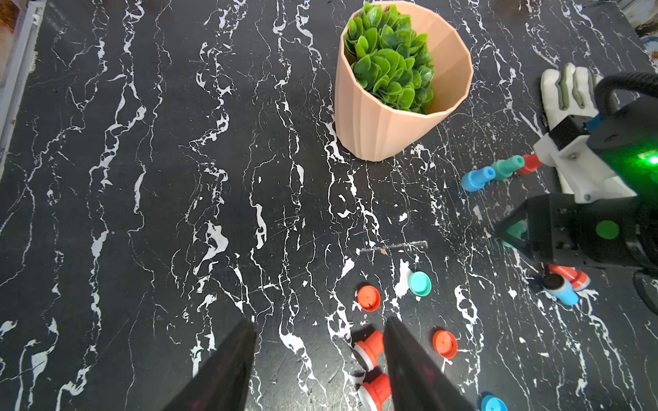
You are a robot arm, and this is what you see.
range to the spot at 434,102 (centimeters) = 25.6
range to the spot at 176,367 (centimeters) = 23.0
range to the spot at 466,221 (centimeters) = 31.4
range to the spot at 264,230 (centimeters) = 27.8
